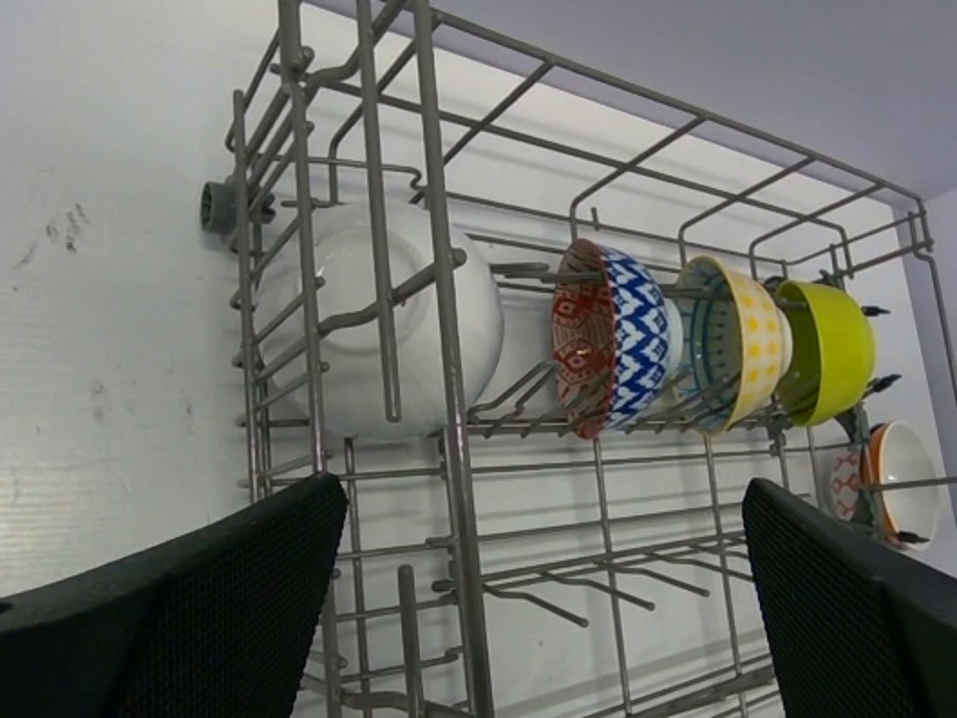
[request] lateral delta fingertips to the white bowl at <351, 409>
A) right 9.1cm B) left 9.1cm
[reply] B
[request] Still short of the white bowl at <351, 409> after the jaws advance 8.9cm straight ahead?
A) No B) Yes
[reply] B
